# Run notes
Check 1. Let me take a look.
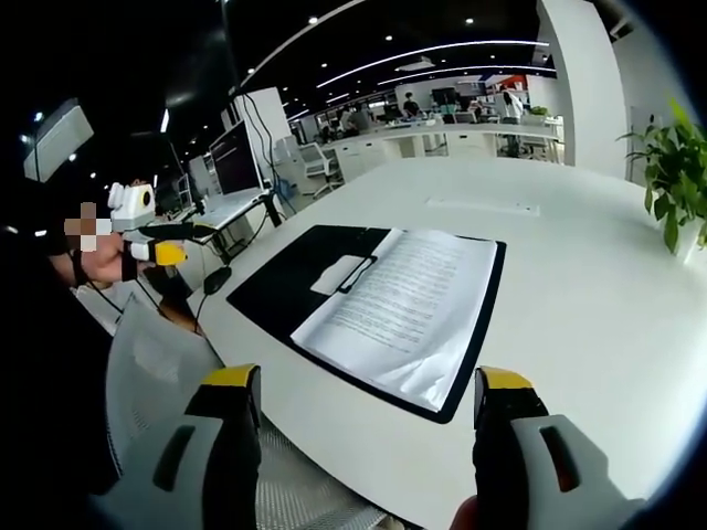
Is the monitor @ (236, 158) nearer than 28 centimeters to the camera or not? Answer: Nope.
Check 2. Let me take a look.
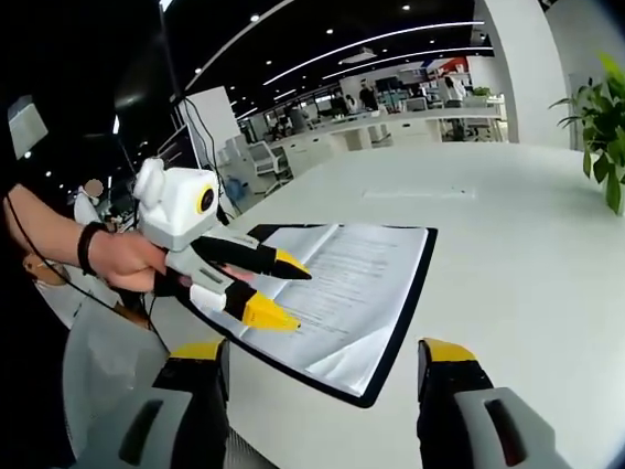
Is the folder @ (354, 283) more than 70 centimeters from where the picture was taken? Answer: Nope.
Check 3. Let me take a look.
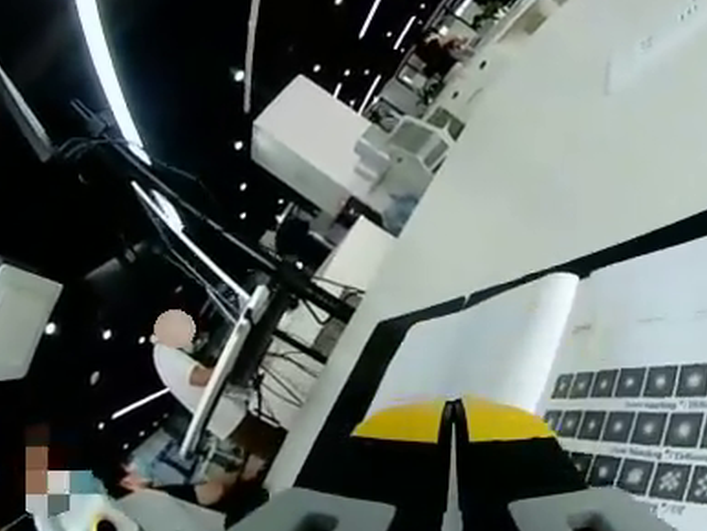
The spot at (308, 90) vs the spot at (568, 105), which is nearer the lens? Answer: The spot at (568, 105).
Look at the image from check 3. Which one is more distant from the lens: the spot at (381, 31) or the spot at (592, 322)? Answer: The spot at (381, 31).
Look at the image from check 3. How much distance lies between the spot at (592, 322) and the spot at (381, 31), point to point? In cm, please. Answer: Approx. 574.1 centimeters.
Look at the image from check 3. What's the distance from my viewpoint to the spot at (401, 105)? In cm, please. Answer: Approx. 482.2 centimeters.
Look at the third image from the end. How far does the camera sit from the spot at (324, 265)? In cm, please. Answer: Approx. 44.6 centimeters.
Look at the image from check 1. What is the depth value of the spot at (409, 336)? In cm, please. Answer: Approx. 25.4 centimeters.
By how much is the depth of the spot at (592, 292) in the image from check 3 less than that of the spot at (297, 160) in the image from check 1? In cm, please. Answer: 324.3 centimeters.
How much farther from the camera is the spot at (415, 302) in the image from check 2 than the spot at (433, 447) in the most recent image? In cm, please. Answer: 18.0 centimeters.
